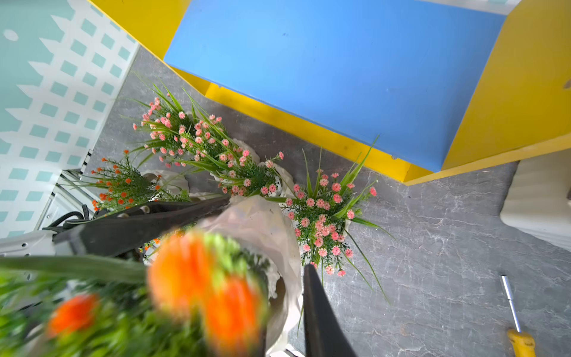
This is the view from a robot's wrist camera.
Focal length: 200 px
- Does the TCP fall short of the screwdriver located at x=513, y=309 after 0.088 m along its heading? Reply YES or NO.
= YES.
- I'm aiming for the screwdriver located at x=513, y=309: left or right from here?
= right
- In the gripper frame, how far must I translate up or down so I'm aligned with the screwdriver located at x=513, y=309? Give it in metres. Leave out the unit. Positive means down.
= 0.230
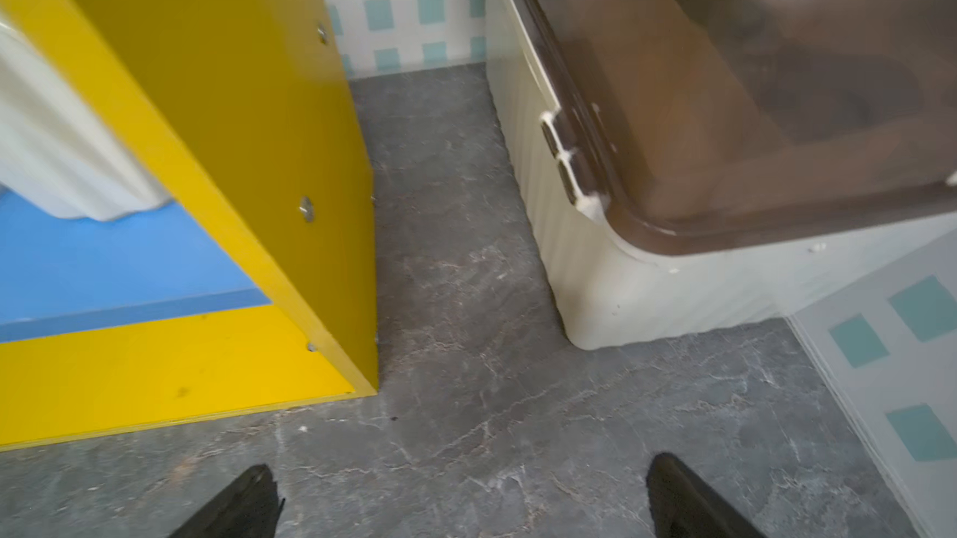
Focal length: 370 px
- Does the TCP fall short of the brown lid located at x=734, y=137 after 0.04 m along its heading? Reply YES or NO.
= YES.
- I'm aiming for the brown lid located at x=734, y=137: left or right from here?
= right
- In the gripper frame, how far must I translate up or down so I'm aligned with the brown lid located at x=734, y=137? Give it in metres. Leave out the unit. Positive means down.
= -0.075
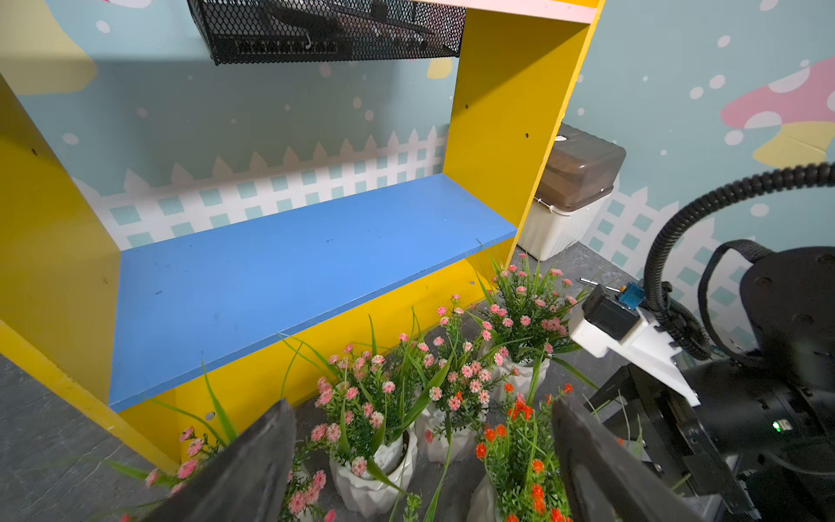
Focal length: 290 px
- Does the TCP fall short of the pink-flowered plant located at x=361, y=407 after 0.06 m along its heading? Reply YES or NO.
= YES.
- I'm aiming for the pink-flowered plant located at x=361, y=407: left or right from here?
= left
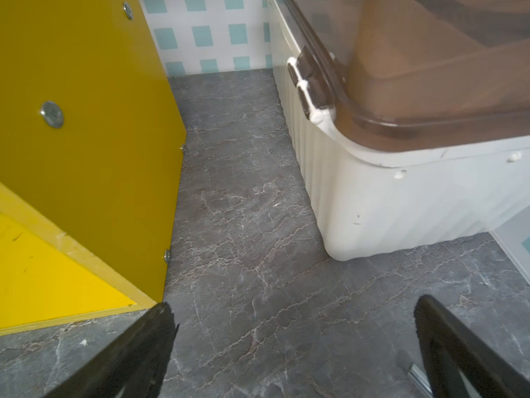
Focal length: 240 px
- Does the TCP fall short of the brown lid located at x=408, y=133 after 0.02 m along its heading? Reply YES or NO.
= YES.
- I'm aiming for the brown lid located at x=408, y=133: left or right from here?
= right
